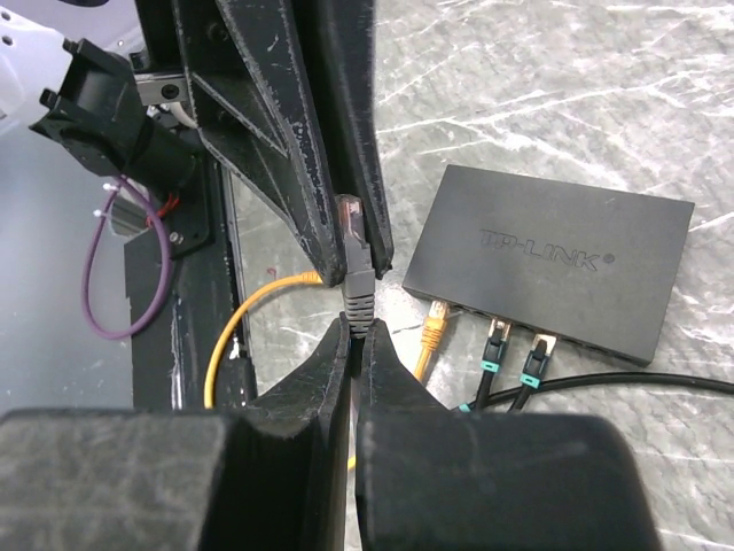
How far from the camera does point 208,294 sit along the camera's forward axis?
41.9 centimetres

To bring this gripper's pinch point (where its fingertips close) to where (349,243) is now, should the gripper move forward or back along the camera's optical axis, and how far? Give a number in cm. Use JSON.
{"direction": "back", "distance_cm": 2.1}

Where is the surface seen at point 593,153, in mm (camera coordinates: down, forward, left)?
(-86, 322, -157)

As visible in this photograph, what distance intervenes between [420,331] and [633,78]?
0.24 metres

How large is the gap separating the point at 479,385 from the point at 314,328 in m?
0.14

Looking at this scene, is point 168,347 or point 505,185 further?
point 168,347

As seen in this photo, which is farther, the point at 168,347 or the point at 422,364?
the point at 168,347

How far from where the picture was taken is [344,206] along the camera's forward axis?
0.13 meters

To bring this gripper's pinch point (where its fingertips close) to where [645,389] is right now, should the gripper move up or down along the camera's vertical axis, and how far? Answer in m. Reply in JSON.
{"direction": "down", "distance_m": 0.051}

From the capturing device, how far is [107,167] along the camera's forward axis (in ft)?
1.29

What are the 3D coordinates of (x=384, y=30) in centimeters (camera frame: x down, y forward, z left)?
(-23.8, 44.0, -0.9)

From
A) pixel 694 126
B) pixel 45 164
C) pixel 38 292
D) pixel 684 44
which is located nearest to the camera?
pixel 694 126

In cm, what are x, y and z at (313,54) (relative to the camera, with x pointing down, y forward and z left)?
(-5.9, 12.0, 1.7)

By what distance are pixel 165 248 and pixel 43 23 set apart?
0.41 m

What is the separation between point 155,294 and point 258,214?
13.1 cm

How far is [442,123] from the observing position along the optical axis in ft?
1.25

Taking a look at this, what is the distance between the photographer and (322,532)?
0.250 feet

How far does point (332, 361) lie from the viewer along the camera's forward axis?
0.10m

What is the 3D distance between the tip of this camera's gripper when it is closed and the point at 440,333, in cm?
17.3

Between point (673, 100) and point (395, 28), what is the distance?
0.26m

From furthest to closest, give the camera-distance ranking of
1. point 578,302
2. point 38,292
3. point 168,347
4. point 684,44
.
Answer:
point 38,292, point 168,347, point 684,44, point 578,302

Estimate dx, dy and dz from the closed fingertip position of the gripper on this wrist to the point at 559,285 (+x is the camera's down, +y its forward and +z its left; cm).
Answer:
(-1.1, 12.9, -11.9)

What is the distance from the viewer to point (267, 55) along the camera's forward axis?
111 millimetres

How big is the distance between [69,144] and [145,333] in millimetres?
179

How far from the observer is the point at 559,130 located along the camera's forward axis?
33.8 centimetres

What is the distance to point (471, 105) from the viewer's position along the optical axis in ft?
1.23

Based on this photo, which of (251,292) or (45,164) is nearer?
(251,292)
